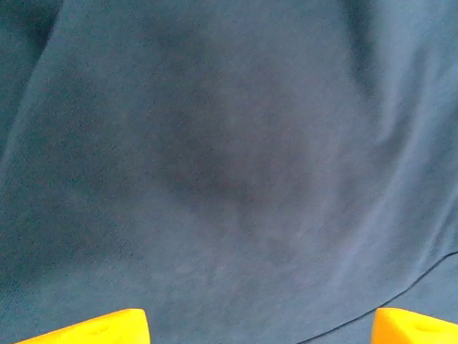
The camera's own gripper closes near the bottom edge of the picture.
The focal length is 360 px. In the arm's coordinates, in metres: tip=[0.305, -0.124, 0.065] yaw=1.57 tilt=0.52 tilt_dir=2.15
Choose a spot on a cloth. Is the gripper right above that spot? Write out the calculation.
Cloth: at (223, 152)
Spot straight below the gripper: (205, 267)
Error right in the picture ≈ 0.008 m
Error up in the picture ≈ 0.042 m
Picture right, in the arm's axes = (cos(yaw), sin(yaw)) = (cos(1.57), sin(1.57)) = (0.001, 1.000)
Picture up, in the arm's axes = (-sin(yaw), cos(yaw)) = (-1.000, 0.001)
Move = error right × picture right + error up × picture up = 0.008 × (0.001, 1.000) + 0.042 × (-1.000, 0.001) = (-0.042, 0.008) m
Goal = tip + move = (0.305, -0.124) + (-0.042, 0.008) = (0.263, -0.116) m
Distance to move = √((-0.042)² + 0.008²) = 0.043 m
Lined up (within 0.02 m)? 0.043 ≥ 0.02, so no
